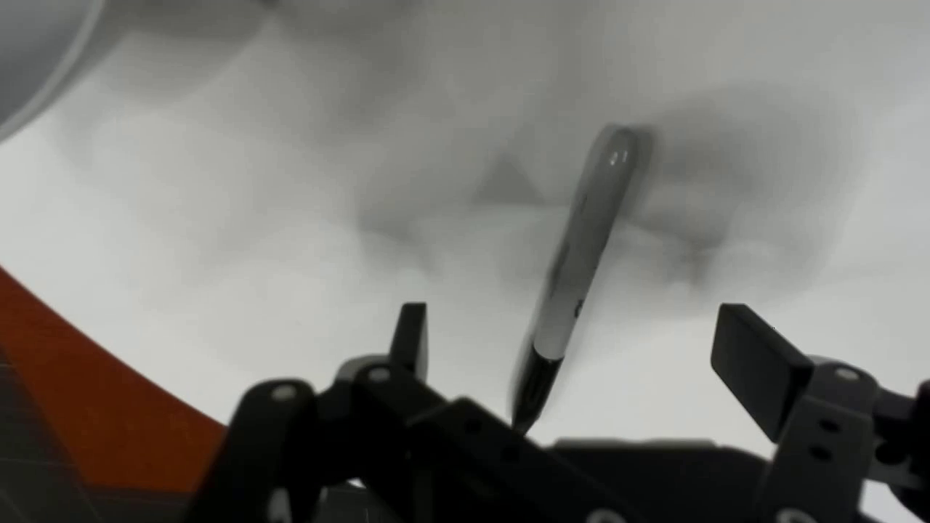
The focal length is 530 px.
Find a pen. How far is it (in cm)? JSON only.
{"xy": [612, 155], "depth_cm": 15.4}
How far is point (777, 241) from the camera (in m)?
0.172
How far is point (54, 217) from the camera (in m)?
0.179
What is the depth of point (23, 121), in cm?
8.4
